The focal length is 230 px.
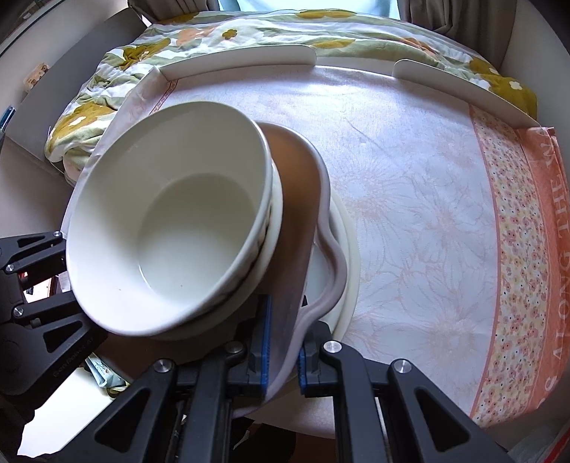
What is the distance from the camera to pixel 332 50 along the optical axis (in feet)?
1.445

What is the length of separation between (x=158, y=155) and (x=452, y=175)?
236mm

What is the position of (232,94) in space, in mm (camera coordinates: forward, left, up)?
(241, 64, 169)

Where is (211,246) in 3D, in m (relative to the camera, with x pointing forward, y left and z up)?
(0.108, 0.036, -0.007)

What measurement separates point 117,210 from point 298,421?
18.5cm

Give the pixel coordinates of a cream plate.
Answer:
(349, 266)

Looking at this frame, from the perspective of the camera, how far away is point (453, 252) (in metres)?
0.148

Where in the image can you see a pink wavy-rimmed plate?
(299,221)

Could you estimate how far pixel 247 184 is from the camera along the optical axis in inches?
4.45

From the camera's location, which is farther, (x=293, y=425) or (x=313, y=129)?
(x=313, y=129)

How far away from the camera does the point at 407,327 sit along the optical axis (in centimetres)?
13.8

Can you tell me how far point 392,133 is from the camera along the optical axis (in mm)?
192

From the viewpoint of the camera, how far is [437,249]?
152 millimetres

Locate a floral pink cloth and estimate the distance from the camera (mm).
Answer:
(429, 199), 165 mm

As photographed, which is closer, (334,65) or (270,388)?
(270,388)

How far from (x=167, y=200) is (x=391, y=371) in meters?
0.138

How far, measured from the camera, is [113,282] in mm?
86

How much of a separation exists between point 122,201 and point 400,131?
0.778ft

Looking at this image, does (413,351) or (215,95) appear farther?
(215,95)

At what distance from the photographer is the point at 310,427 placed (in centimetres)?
12.2
